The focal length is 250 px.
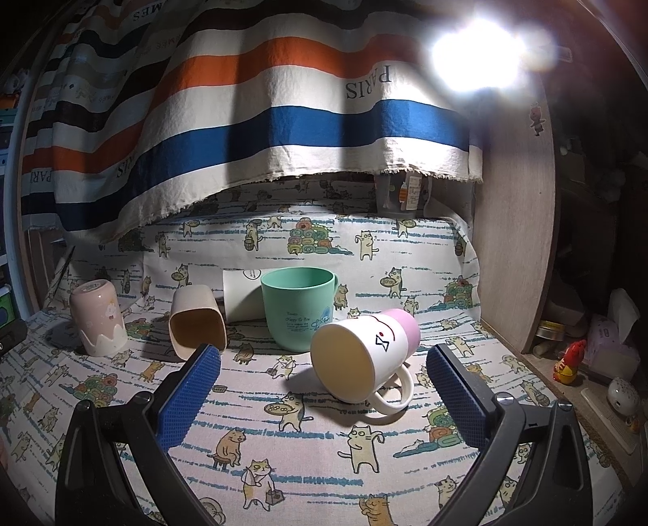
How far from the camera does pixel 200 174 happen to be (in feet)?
1.046

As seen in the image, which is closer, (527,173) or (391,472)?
(391,472)

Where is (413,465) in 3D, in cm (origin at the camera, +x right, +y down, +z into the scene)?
(6.9, 15.0, 14.2)

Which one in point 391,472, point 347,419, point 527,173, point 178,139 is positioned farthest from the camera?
point 178,139

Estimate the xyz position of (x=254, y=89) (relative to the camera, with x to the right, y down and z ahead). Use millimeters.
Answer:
(-111, -290, 303)

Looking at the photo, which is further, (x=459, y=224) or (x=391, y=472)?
(x=459, y=224)

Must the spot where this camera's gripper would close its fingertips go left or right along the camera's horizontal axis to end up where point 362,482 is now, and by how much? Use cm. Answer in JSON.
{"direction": "right", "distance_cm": 2.6}

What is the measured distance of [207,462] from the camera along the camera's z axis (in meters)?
0.136

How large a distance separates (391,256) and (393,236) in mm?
35

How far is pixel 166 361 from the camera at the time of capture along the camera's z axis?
0.829ft

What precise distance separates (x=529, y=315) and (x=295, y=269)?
34.0 centimetres

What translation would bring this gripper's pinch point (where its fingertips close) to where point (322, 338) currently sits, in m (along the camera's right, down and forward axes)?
(-0.002, 0.023, 0.095)

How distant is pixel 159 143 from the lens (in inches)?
10.72

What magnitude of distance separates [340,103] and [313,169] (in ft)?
0.480

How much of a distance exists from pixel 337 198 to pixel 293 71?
0.305m

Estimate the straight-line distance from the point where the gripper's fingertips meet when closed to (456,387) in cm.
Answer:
7.2

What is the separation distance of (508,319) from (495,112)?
0.335 m

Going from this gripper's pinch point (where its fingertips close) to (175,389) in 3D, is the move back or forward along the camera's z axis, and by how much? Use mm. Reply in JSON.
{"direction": "back", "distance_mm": 61}

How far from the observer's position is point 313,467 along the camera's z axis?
5.68 inches

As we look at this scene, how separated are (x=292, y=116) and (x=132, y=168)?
278 millimetres

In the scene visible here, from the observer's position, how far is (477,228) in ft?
1.270

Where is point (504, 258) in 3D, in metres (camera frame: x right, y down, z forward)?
(0.280, -0.023, 0.315)

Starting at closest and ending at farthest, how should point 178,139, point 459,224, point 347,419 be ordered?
1. point 347,419
2. point 178,139
3. point 459,224

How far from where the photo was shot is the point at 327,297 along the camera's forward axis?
0.932 ft

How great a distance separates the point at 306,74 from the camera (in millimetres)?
297

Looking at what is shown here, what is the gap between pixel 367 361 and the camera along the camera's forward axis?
0.189 m

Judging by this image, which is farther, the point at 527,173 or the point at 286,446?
the point at 527,173
